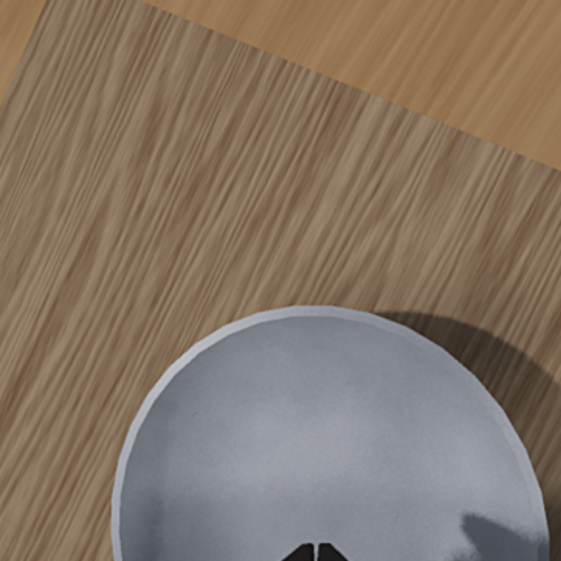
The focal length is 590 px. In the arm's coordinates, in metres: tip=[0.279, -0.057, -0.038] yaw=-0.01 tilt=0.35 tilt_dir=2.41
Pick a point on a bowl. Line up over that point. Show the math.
Bowl: at (327, 469)
Spot straight below the gripper: (363, 502)
Gap right in the picture: about -0.012 m
Gap up in the picture: about 0.011 m
Picture right, in the arm's axes = (cos(yaw), sin(yaw)) = (cos(-0.01), sin(-0.01)) = (1.000, -0.010)
Picture up, in the arm's axes = (-sin(yaw), cos(yaw)) = (0.010, 1.000)
Move = gap right * picture right + gap up * picture up = -0.012 * (1.000, -0.010) + 0.011 * (0.010, 1.000) = (-0.012, 0.011) m
New position = tip + move = (0.279, -0.057) + (-0.012, 0.011) = (0.267, -0.046) m
Length of the move = sqrt((-0.012)^2 + 0.011^2) = 0.016 m
Lined up already (within 0.02 m)? 0.016 < 0.02, so yes
